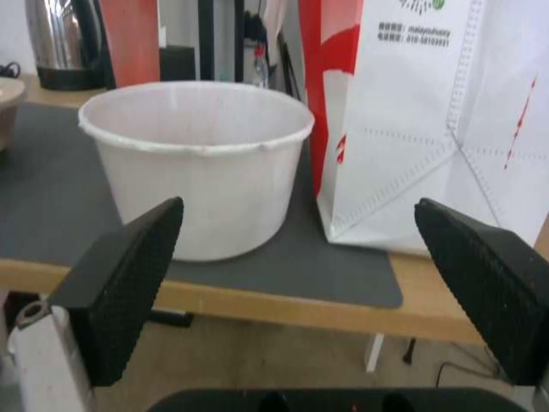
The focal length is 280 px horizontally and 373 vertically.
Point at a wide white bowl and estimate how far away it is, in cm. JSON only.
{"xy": [203, 138], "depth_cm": 40.0}
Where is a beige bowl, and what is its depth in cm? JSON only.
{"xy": [8, 99], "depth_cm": 35.8}
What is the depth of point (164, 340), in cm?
120.6
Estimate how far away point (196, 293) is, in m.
0.213
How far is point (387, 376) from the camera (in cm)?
121.7
